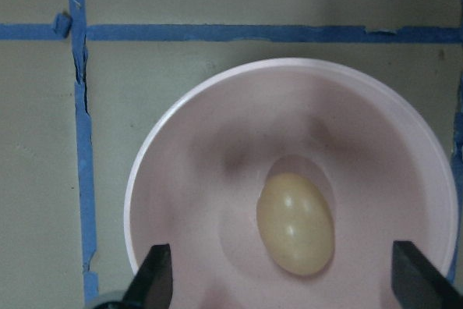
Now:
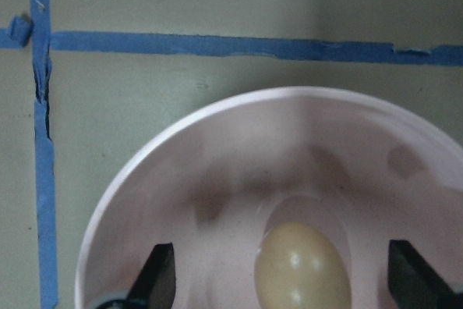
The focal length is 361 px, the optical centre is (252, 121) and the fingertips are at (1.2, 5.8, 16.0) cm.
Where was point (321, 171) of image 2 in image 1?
[310, 132]
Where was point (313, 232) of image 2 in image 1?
[303, 180]
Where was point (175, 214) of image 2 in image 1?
[193, 171]
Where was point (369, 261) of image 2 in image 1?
[350, 206]
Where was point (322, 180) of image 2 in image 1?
[311, 140]
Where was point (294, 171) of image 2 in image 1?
[288, 133]
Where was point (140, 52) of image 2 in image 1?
[160, 40]
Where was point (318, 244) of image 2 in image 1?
[306, 189]
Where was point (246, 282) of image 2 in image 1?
[251, 225]
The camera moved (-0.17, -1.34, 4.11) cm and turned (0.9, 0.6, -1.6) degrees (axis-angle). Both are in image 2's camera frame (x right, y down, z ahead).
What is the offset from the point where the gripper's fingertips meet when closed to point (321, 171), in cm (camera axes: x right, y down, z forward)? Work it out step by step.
Same point in image 1: (310, 132)
Lens distortion: small
Corrected for the turn = (310, 132) rotated by (-0.9, -0.6, 1.6) degrees = (306, 139)
Disparity in y = 139 - 171 = -32 px
Pixels from centre = 139 - 121 = 18 px
Depth = (focal length * move down - pixels from centre * move ahead) / disparity = (361 * (-1.34) - 18 * 4.11) / (-32) = (-483.74 - 73.98) / (-32) = -557.72 / (-32) = 17.4 cm
Right of the camera = (x - centre x) * depth / focal length = (321 - 252) * 17.4 / 361 = 3.3 cm
Down from the camera = (y - centre y) * depth / focal length = (171 - 121) * 17.4 / 361 = 2.4 cm
From the fingertips = (right, down, depth) - fingertips = (3.3, 2.4, 17.4) - (1.2, 5.8, 16.0) = (2.1, -3.4, 1.4) cm
Would closing now pinch that exact spot? no
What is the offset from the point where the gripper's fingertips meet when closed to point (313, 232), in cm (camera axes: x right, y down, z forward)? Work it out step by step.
Same point in image 1: (303, 180)
Lens distortion: small
Corrected for the turn = (303, 180) rotated by (-0.9, -0.6, 1.6) degrees = (298, 187)
Disparity in y = 187 - 232 = -45 px
Pixels from centre = 187 - 121 = 66 px
Depth = (focal length * move down - pixels from centre * move ahead) / disparity = (361 * (-1.34) - 66 * 4.11) / (-45) = (-483.74 - 271.26) / (-45) = -755 / (-45) = 16.8 cm
Right of the camera = (x - centre x) * depth / focal length = (313 - 252) * 16.8 / 361 = 2.8 cm
Down from the camera = (y - centre y) * depth / focal length = (232 - 121) * 16.8 / 361 = 5.2 cm
From the fingertips = (right, down, depth) - fingertips = (2.8, 5.2, 16.8) - (1.2, 5.8, 16.0) = (1.6, -0.6, 0.8) cm
Would closing now pinch that exact spot? maybe
